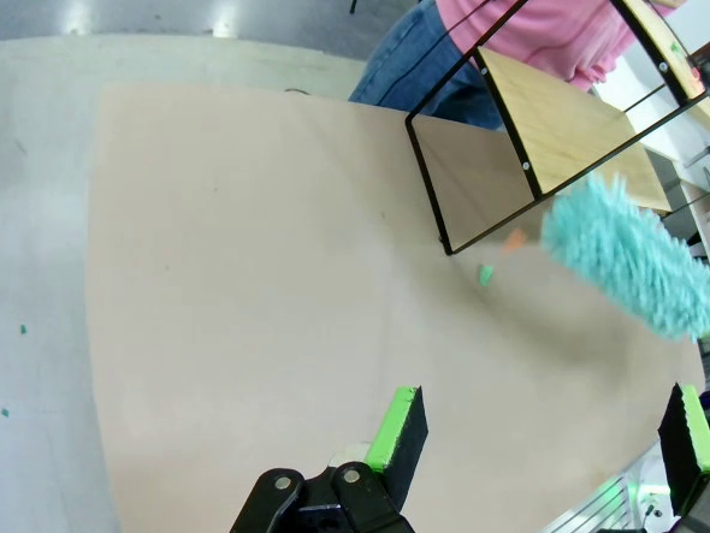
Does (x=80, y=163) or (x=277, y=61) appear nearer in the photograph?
(x=80, y=163)

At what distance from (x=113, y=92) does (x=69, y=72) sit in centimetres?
102.2

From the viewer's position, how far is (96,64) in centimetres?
115.0

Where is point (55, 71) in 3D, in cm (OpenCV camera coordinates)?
(-95.2, -63.5, 105.8)

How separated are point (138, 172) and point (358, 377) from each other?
1.021 ft

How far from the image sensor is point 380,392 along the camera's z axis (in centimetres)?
45.1

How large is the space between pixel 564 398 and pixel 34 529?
112.7cm

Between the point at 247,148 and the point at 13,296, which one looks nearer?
the point at 247,148

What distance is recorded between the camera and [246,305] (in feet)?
1.367

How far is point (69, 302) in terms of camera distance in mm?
908

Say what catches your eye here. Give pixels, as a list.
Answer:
- shelf [572,123]

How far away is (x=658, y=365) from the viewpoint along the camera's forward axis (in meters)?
0.706

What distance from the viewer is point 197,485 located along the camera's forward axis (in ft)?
1.064

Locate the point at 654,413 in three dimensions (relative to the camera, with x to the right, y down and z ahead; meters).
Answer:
(0.563, 0.270, 0.649)

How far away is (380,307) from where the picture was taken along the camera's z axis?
0.498 meters

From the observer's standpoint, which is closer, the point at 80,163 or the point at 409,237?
the point at 409,237

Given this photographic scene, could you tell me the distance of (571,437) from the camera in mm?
543

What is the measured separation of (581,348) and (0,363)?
1.210 m
